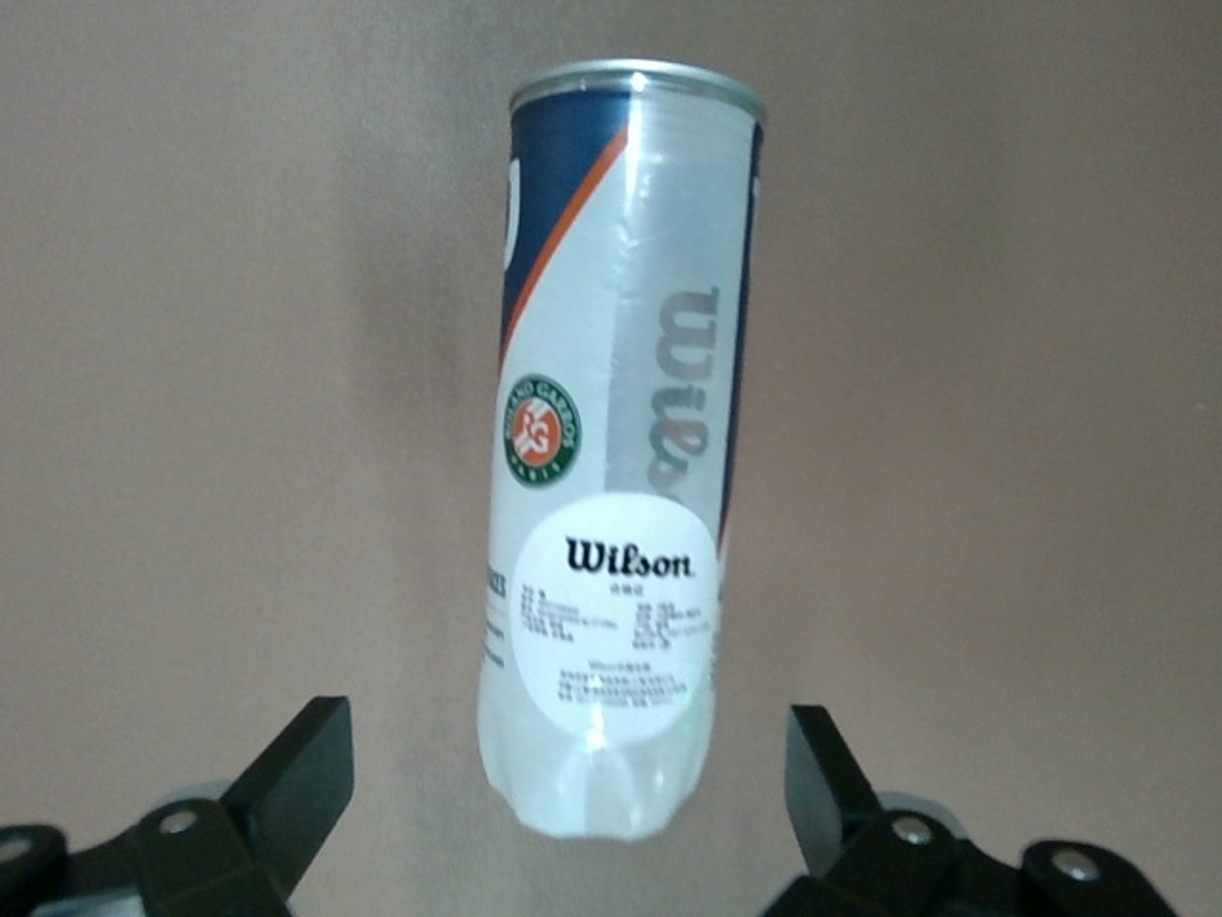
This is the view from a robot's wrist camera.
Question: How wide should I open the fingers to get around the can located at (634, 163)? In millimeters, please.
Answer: About 67 mm.

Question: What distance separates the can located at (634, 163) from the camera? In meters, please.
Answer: About 0.188 m.

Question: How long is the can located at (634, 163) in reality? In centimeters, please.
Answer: About 21.1 cm.

